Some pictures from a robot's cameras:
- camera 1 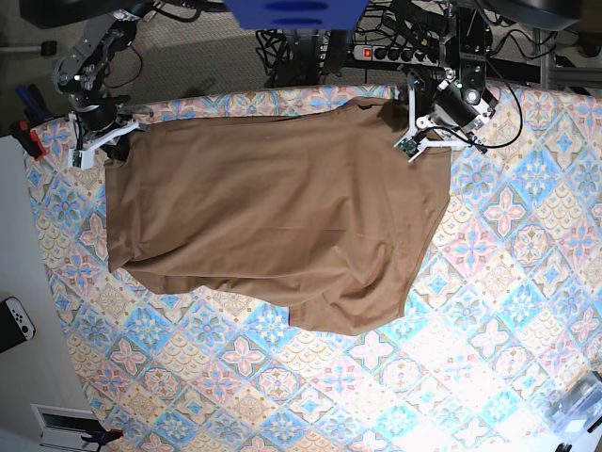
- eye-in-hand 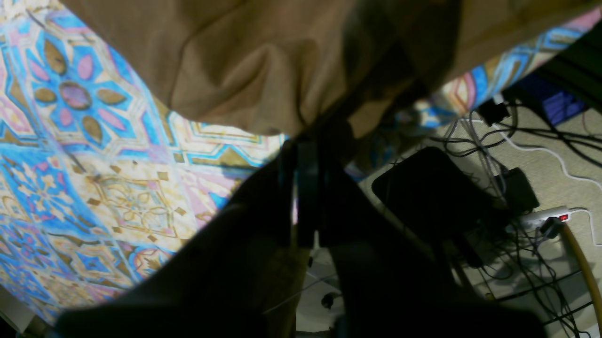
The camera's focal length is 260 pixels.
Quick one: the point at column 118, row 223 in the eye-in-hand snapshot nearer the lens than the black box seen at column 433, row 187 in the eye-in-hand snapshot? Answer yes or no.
yes

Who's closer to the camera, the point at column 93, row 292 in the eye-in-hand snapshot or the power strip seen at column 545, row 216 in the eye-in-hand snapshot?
the point at column 93, row 292 in the eye-in-hand snapshot

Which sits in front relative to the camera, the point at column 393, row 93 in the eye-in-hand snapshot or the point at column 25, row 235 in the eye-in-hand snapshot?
The point at column 393, row 93 in the eye-in-hand snapshot is nearer.

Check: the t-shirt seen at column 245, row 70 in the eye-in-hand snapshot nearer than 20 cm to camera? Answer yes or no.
yes

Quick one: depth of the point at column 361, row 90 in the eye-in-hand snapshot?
Estimated at 11.2 cm.

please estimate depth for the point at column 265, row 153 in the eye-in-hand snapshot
15.4 cm or so.

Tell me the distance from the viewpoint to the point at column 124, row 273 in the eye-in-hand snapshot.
It's about 26.7 cm away.

